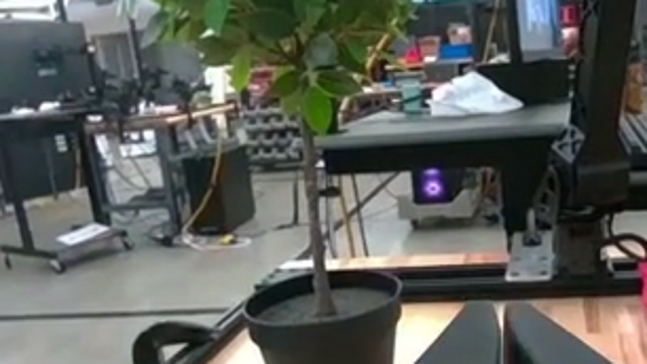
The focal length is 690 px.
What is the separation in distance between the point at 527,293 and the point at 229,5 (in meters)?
0.441

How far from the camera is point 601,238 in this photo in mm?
704

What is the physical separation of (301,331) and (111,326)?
9.130ft

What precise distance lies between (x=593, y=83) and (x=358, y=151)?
57.1 centimetres

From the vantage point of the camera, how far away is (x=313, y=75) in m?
0.486

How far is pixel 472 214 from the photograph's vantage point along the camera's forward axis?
11.636 feet

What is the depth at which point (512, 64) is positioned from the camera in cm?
124.2

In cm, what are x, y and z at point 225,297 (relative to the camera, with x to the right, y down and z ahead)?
(-43.4, 53.3, 324.6)

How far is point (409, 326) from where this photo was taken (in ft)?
2.274

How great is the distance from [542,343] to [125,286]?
145.94 inches

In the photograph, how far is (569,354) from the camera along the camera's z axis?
7.9 cm

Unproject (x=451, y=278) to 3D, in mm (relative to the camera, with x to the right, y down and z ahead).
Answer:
(150, 112, 782)

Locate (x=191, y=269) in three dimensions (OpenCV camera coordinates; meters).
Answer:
(-0.670, 0.464, 3.736)

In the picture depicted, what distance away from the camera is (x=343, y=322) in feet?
1.601

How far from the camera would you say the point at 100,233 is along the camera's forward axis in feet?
13.819

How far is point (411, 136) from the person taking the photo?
3.654 feet

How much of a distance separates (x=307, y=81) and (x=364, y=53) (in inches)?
1.74
